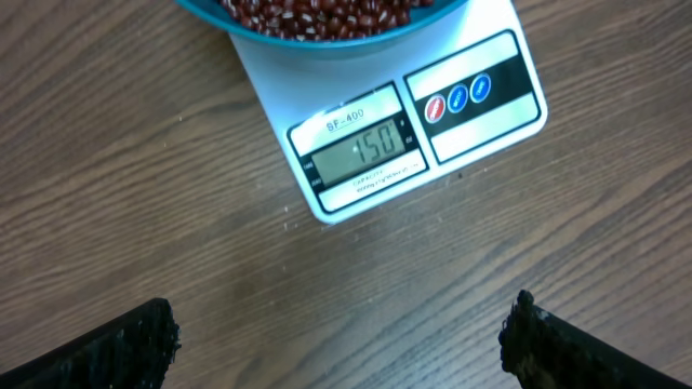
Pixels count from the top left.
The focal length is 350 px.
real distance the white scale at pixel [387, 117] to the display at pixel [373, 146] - 19 millimeters
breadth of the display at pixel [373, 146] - 21 millimeters
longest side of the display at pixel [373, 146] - 52 millimeters
